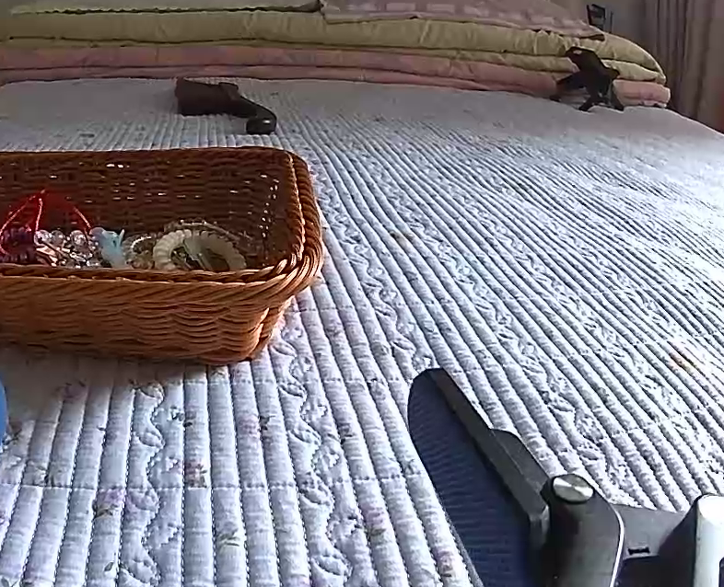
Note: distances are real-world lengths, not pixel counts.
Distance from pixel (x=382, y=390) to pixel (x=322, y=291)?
Straight line: 3.8 inches.
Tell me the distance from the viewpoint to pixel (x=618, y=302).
It's about 15.0 inches away.
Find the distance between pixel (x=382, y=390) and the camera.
Somewhere near 10.9 inches.
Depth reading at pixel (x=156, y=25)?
Depth: 40.7 inches.
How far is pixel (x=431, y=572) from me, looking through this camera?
That's 7.3 inches.
